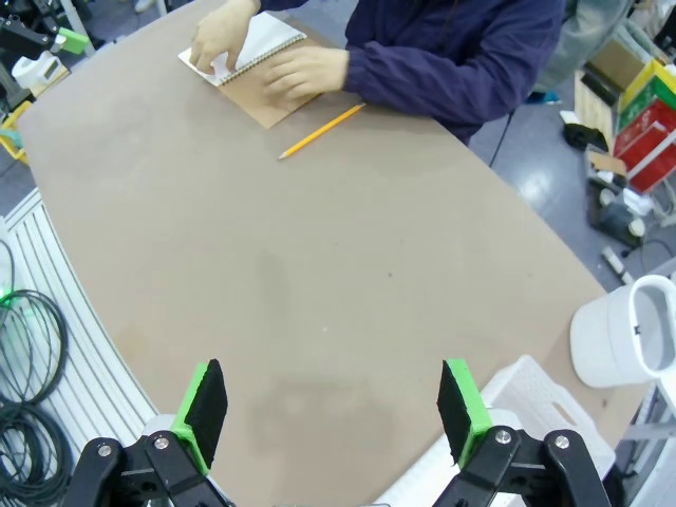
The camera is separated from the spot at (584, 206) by 1631 millimeters.
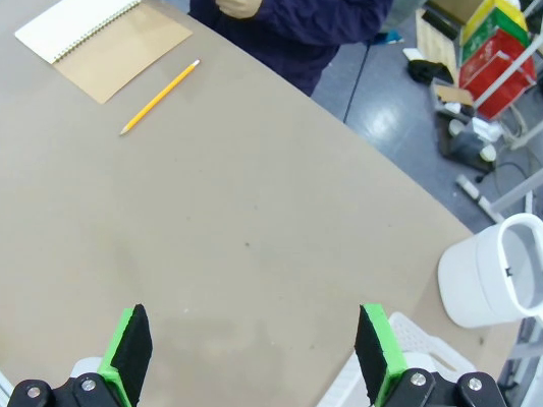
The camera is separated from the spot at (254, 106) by 551 millimeters.
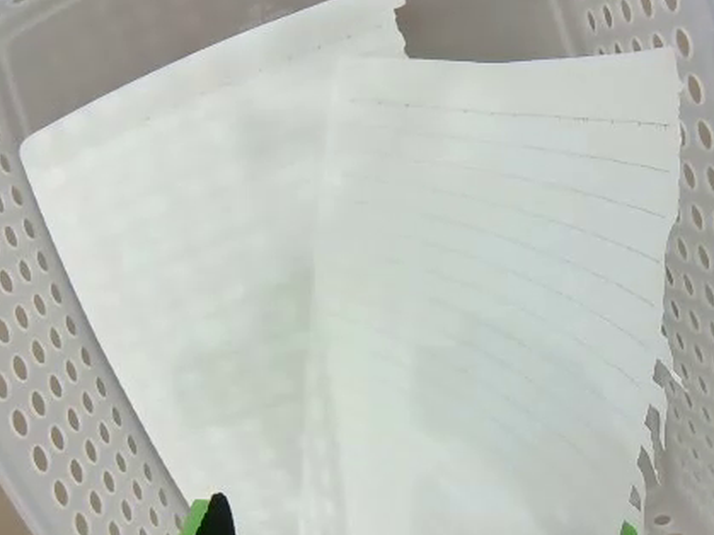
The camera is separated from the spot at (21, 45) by 186 millimeters.
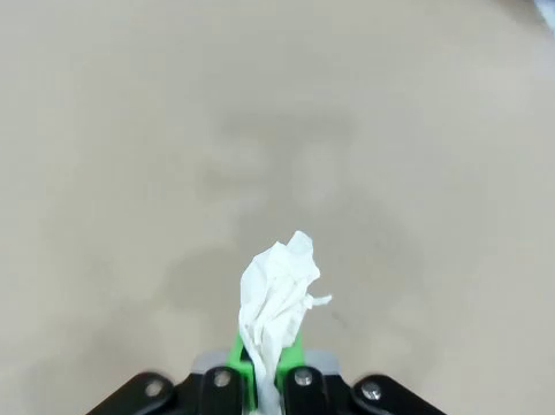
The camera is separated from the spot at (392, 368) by 263 millimeters.
